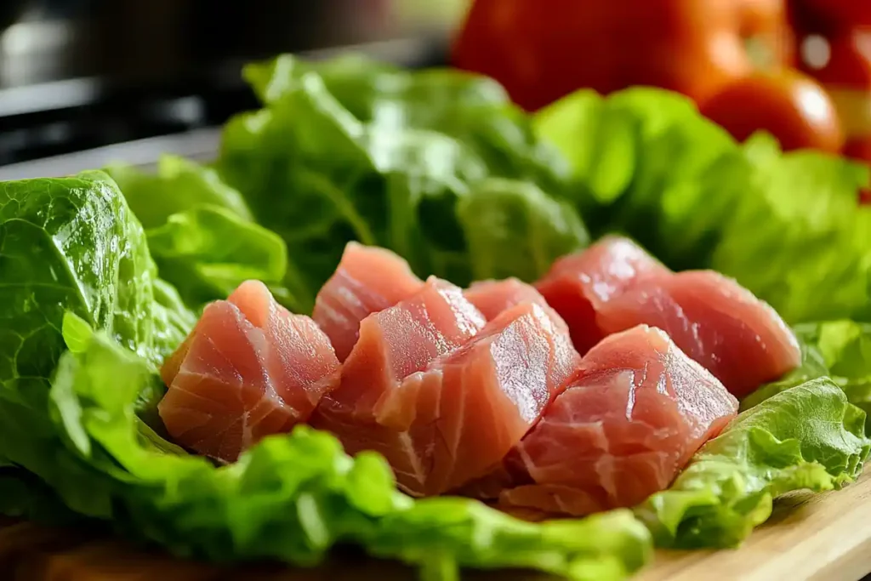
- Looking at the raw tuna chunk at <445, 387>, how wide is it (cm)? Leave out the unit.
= 3.8
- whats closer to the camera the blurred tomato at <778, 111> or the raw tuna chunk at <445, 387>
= raw tuna chunk
